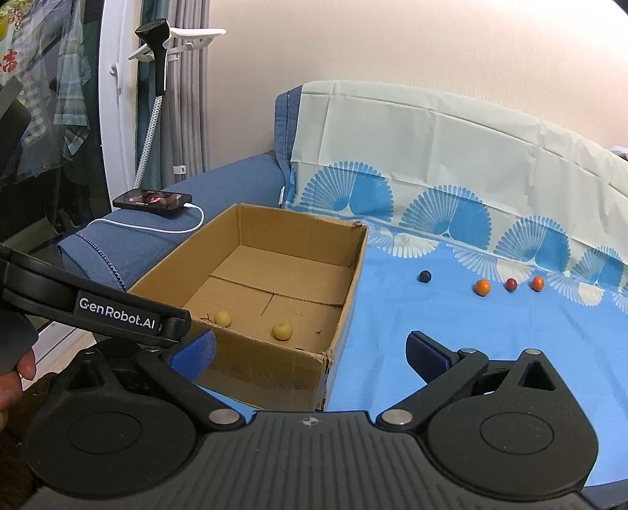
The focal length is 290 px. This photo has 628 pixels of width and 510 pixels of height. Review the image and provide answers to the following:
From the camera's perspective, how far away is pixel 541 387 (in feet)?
0.216

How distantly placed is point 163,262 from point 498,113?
2.896 feet

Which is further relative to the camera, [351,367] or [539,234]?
[539,234]

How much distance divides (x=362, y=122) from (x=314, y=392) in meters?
0.716

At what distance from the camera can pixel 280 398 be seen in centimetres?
33.2

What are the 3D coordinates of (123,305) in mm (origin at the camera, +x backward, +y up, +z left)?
(-110, -19, 83)

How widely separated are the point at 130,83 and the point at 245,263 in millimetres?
927

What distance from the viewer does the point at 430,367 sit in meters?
0.106

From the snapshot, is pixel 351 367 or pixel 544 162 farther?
pixel 544 162

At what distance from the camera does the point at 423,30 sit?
2.206 feet

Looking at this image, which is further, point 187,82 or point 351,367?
point 187,82

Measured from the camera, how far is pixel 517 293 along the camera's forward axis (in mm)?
592

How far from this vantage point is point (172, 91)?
75.8 cm

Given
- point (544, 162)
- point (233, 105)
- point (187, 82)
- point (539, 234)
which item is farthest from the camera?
point (233, 105)

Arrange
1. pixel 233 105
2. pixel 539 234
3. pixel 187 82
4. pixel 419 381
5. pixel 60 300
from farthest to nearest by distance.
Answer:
pixel 233 105 > pixel 187 82 > pixel 539 234 > pixel 419 381 > pixel 60 300

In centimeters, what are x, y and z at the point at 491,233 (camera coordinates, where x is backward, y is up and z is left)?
(-72.9, 8.4, -51.6)

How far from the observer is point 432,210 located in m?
0.766

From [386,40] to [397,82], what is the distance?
157 millimetres

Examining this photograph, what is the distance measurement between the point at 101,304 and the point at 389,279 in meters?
0.591

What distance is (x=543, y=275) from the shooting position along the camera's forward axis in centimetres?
65.7

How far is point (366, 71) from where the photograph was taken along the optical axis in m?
0.815

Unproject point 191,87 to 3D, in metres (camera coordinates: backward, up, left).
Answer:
(-0.932, 0.684, 0.469)

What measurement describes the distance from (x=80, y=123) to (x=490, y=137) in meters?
1.699
